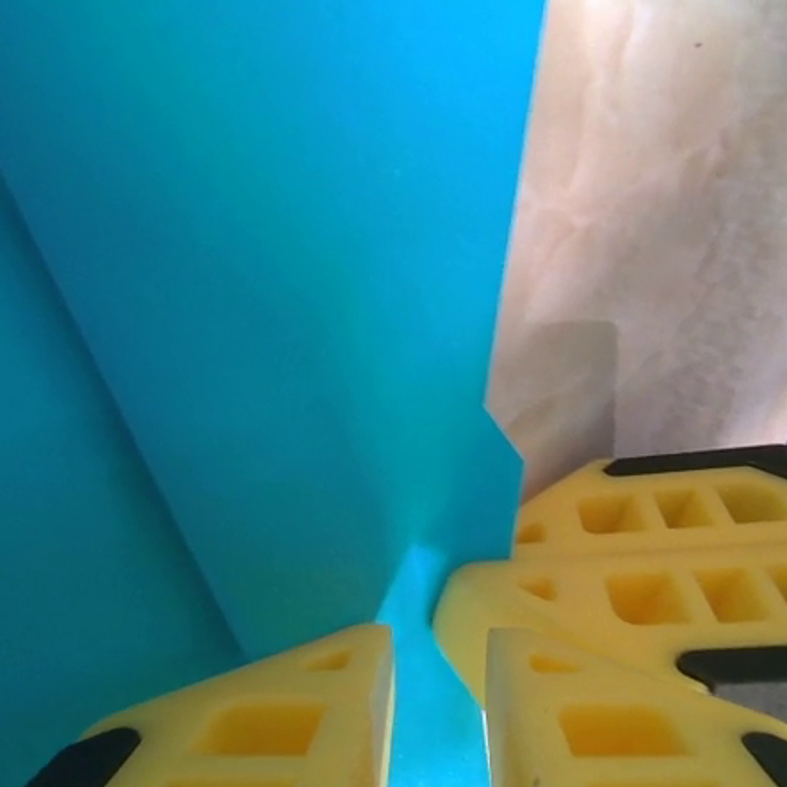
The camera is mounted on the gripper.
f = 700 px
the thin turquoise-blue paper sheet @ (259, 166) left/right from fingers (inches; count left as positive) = +0.7
